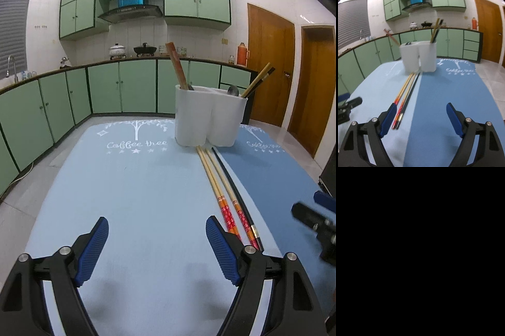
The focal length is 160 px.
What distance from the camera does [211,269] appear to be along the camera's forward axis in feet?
0.454

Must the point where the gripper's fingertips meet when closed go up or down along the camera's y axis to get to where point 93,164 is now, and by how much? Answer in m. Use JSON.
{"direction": "up", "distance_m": 0.048}

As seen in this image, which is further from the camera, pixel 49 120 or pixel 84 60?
pixel 84 60

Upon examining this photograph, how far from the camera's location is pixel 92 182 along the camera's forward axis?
9.23 inches

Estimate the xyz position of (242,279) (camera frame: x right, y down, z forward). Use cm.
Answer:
(3.6, 5.1, 5.4)

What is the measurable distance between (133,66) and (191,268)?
6.485 ft

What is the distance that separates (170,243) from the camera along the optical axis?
0.537 ft

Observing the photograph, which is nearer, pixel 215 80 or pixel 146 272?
pixel 146 272

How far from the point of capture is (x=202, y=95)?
266 mm

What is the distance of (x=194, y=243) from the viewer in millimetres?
164

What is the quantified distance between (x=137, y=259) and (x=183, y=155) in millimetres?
210

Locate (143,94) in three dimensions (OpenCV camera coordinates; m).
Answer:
(-0.285, -0.905, 1.777)

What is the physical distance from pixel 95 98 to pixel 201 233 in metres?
2.202

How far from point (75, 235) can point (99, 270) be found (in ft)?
0.186

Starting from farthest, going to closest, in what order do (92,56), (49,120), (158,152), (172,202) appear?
(92,56), (49,120), (158,152), (172,202)

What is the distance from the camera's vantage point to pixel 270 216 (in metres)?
0.195

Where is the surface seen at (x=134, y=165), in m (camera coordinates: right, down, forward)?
(-0.060, -0.004, 0.275)

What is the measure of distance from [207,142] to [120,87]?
1.803 meters

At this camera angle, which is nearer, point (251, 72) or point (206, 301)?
point (206, 301)

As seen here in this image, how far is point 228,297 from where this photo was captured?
0.111 m

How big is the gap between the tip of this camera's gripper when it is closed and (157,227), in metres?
0.060

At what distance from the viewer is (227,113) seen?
0.297 meters

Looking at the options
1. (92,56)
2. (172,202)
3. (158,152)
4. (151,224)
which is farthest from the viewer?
(92,56)

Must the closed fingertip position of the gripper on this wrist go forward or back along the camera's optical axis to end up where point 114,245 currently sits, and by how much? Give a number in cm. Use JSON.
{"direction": "forward", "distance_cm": 2.7}

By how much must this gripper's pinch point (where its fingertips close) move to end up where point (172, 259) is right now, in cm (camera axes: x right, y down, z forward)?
(1.5, 5.5, 1.9)

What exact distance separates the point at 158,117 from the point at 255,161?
1755 millimetres

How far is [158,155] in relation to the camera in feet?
0.996
